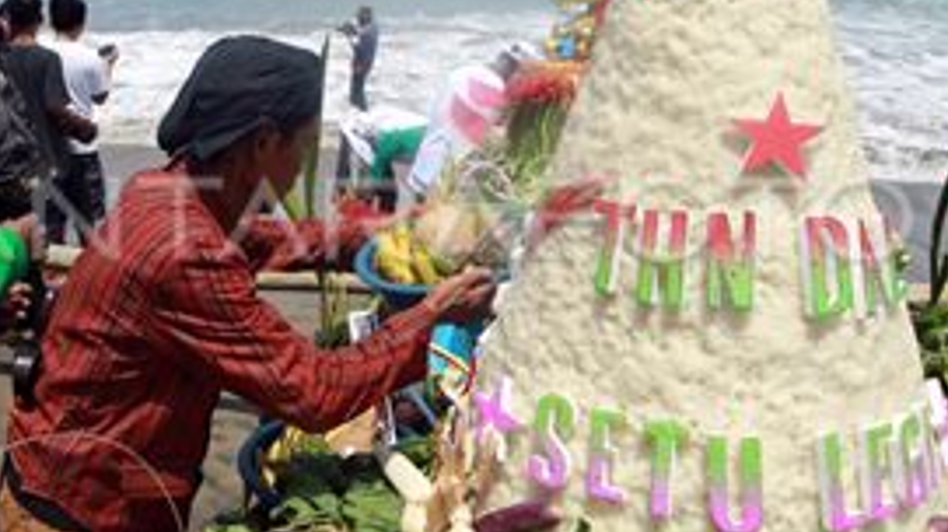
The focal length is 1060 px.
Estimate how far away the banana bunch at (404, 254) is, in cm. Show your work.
Endpoints: (392, 222), (428, 286)
Actual size ≈ 17.8 cm
Size in the image = √((428 - 392)² + (286 - 222)²) = 73 px
Depth = focal length · actual size / size in the image = 1060 · 17.8 / 73 = 258.5 cm
